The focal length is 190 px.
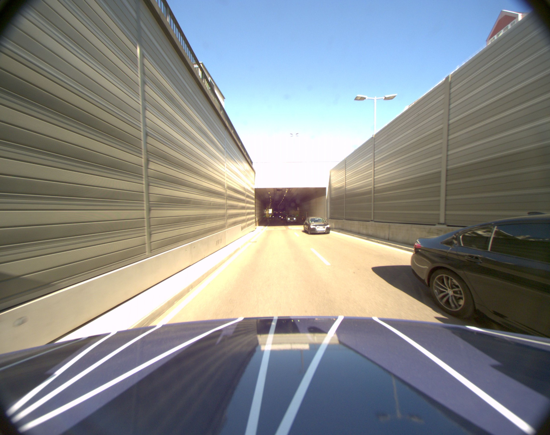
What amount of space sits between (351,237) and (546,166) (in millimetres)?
9306

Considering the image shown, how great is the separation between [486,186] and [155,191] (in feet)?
27.7

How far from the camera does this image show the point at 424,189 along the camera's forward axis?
7510 mm

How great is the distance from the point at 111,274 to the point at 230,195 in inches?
313

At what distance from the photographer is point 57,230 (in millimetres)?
2336

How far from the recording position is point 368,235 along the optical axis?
11987 millimetres

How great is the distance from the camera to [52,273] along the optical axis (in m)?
2.28

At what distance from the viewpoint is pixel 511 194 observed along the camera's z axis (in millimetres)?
4703

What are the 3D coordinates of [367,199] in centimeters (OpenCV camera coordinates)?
(584, -131, 1237)

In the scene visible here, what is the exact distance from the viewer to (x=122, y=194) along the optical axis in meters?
3.33

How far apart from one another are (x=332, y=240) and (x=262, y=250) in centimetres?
478

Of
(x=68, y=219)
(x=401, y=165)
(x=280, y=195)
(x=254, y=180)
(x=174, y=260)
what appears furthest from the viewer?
(x=280, y=195)

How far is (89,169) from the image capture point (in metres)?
2.74

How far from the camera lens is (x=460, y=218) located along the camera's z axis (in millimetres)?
6047

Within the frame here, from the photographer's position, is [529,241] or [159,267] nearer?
[529,241]

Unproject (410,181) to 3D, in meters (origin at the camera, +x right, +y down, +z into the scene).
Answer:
(5.77, -1.65, 8.27)

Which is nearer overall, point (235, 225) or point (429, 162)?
point (429, 162)

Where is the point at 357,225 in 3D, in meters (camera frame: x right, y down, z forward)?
(5.74, 0.37, 13.66)

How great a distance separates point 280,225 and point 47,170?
2853 centimetres

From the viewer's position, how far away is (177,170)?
5100 millimetres

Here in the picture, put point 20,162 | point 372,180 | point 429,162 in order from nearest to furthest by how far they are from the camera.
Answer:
point 20,162 → point 429,162 → point 372,180

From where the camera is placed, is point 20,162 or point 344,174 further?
point 344,174

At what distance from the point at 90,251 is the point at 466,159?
922 centimetres
